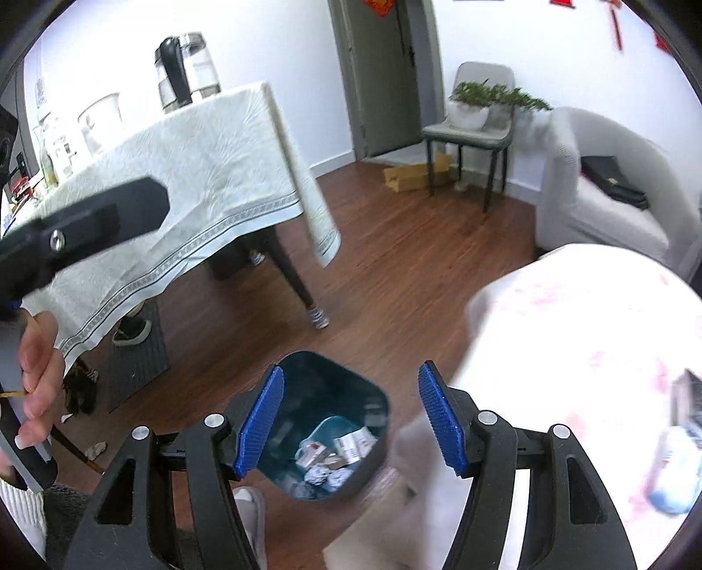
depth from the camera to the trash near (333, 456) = 22.2 inches.
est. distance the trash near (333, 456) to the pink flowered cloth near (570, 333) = 22.9 inches.
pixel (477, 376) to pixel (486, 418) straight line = 3.4 inches.
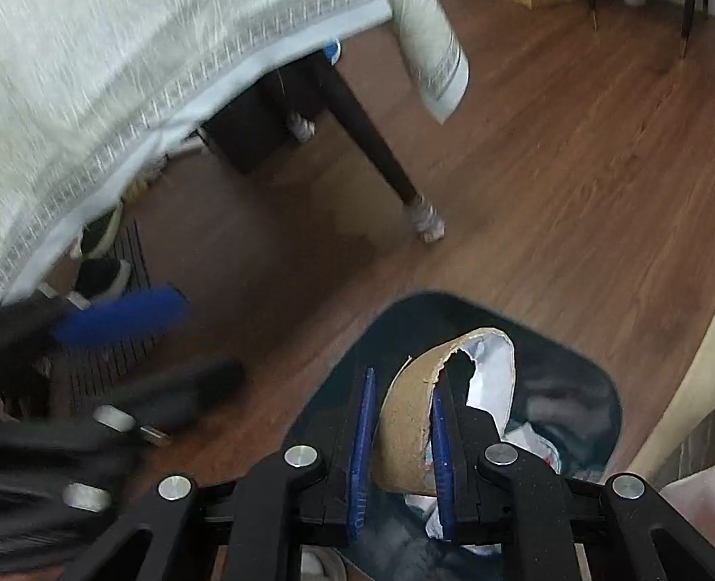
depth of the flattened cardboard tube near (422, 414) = 4.1 inches.
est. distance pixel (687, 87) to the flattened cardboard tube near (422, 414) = 44.0 inches.
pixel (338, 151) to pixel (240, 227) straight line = 11.8 inches.
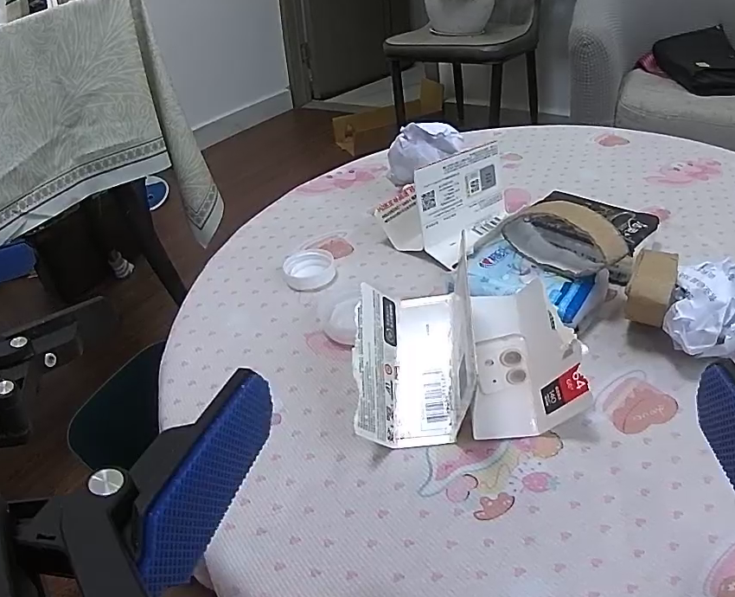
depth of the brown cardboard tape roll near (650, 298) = 8.2 inches.
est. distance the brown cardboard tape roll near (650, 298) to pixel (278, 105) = 98.8 inches.
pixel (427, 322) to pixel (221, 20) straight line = 90.0 inches.
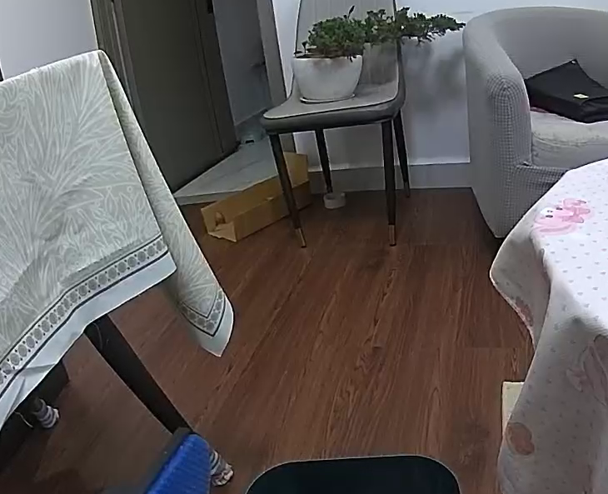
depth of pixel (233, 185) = 95.5 inches.
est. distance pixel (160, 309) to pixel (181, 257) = 35.5 inches.
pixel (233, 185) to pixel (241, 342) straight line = 51.4 inches.
